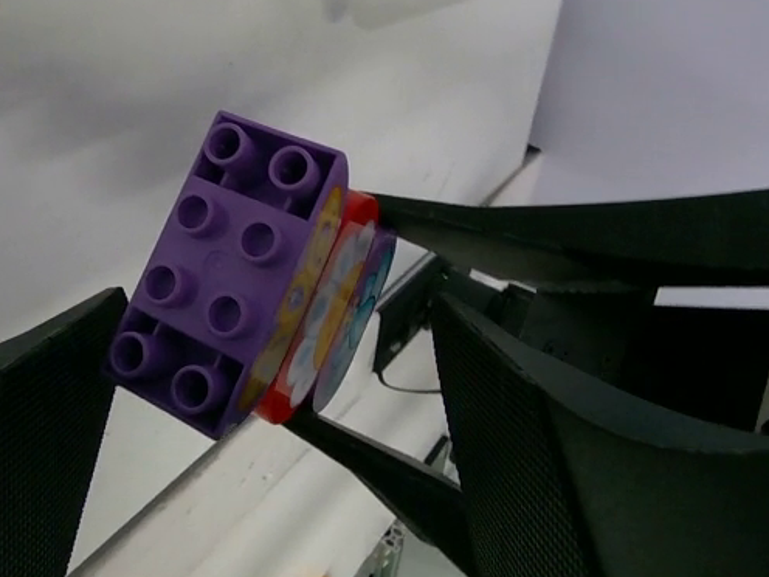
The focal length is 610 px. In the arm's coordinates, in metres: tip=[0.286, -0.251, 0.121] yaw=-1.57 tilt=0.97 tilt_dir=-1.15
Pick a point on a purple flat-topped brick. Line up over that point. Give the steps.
Purple flat-topped brick: at (264, 190)
Going straight down, the gripper lands at: (277, 300)
Error right in the picture ≈ -0.005 m
Error up in the picture ≈ 0.033 m
Picture right, in the arm's axes = (cos(yaw), sin(yaw)) = (cos(-1.57), sin(-1.57)) = (0.001, -1.000)
Picture up, in the arm's axes = (-sin(yaw), cos(yaw)) = (1.000, 0.001)
Move = error right × picture right + error up × picture up = -0.005 × (0.001, -1.000) + 0.033 × (1.000, 0.001) = (0.033, 0.005) m
New position = tip + move = (0.286, -0.251) + (0.033, 0.005) = (0.319, -0.246) m
Length of the move = √(0.033² + 0.005²) = 0.033 m
Lined up before moving (within 0.02 m)? 0.033 ≥ 0.02, so no
